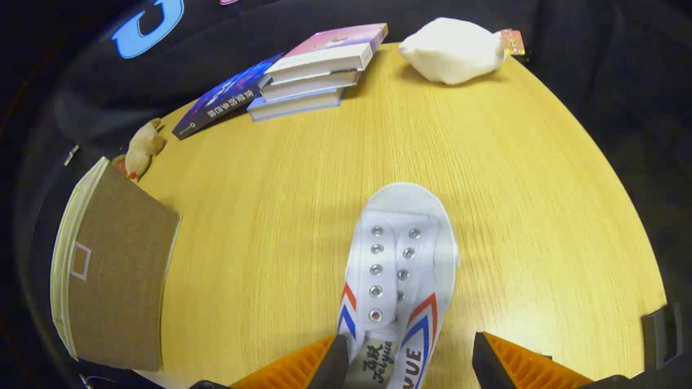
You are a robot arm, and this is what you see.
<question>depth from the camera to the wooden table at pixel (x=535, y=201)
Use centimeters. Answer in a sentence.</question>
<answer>Its depth is about 22.3 centimeters.</answer>
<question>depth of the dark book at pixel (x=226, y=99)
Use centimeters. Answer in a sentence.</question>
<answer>Its depth is about 46.0 centimeters.</answer>
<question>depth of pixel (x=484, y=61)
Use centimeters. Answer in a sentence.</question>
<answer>Its depth is about 31.9 centimeters.</answer>
